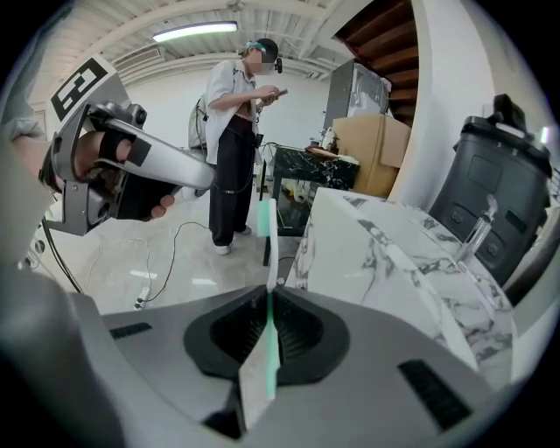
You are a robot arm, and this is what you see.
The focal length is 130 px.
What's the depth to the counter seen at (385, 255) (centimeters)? 11 cm
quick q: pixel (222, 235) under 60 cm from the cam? No
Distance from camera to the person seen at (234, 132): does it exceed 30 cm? Yes
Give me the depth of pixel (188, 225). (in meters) 1.36 m
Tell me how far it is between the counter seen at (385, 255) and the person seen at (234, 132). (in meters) 0.86 m
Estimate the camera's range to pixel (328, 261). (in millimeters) 203 mm
